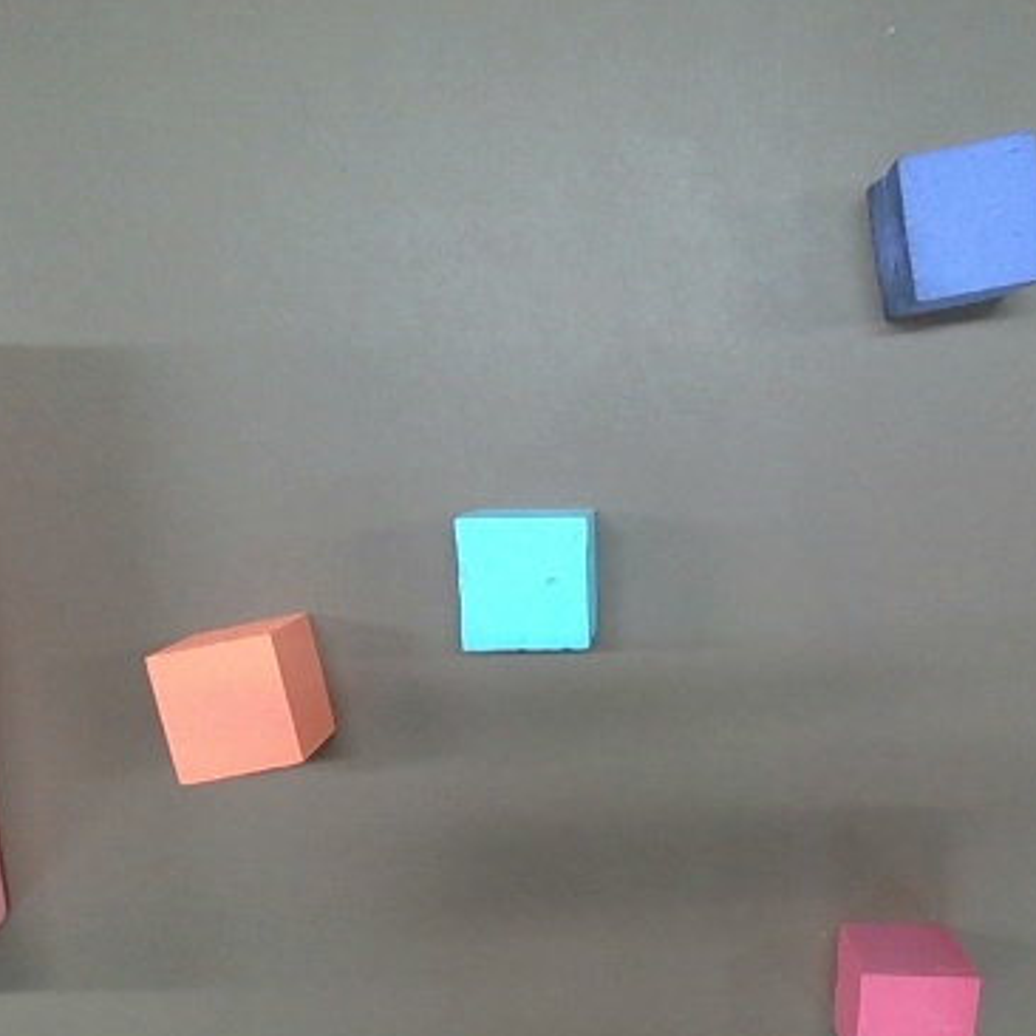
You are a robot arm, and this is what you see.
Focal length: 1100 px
(1) What's the orange block's width?
Solution: 3 inches
